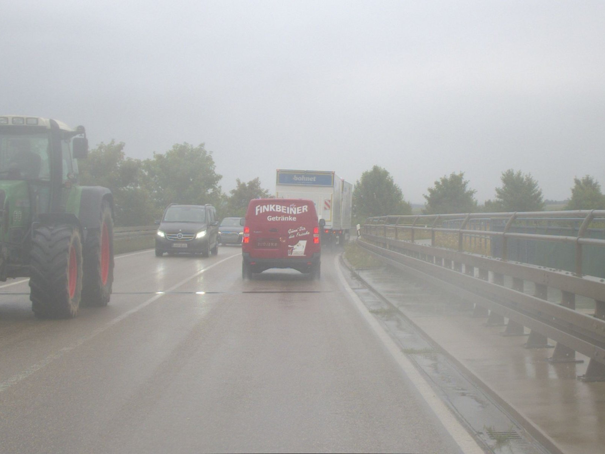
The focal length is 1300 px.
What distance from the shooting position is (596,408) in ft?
30.6

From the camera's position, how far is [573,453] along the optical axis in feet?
25.3

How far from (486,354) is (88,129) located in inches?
404

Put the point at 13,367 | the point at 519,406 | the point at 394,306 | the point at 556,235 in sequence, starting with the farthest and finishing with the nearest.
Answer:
the point at 556,235 → the point at 394,306 → the point at 13,367 → the point at 519,406

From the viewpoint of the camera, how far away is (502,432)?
8401mm

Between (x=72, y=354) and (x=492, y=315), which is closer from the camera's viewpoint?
(x=72, y=354)

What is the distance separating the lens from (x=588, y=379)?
10613 millimetres

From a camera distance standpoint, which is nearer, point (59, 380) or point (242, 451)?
point (242, 451)

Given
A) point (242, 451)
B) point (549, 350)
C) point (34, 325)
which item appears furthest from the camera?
point (34, 325)

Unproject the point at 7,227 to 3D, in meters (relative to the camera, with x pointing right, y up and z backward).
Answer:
(-4.24, -0.01, -18.63)

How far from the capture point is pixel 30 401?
9995 millimetres

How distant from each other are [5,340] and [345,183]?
136 feet

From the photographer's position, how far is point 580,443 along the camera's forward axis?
796 centimetres

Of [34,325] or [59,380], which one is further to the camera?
[34,325]

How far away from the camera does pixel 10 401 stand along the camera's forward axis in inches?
387

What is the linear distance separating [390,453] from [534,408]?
179cm

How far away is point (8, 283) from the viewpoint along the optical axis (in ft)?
70.3

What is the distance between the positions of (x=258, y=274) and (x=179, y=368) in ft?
56.5

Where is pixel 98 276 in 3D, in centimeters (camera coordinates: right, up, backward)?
(-309, -74, -1959)

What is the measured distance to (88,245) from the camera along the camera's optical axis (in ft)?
61.3

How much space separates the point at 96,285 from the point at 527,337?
25.0 feet

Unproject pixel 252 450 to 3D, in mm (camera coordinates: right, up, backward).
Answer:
(-312, -1379, -8042)

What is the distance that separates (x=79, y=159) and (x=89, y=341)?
614cm
